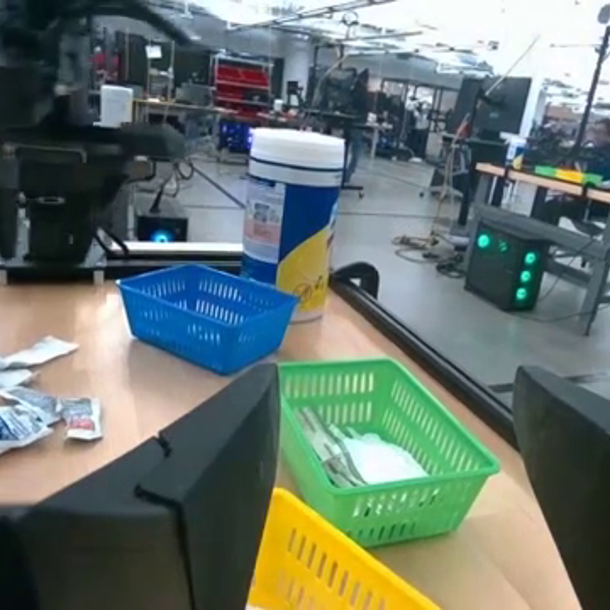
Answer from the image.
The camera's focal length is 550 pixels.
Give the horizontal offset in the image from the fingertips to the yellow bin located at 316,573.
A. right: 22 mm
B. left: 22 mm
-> B.
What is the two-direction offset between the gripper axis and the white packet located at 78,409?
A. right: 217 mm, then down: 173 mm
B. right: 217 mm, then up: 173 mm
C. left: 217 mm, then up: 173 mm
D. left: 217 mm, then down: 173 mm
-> D.
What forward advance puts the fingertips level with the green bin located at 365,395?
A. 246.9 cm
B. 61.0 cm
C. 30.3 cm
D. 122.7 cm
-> C.
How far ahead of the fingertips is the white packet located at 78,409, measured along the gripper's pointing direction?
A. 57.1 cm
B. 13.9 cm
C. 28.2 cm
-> C.
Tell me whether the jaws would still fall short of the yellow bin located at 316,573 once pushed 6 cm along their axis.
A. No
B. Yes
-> B.
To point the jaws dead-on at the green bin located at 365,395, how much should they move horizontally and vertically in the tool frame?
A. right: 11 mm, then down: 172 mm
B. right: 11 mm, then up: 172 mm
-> A.
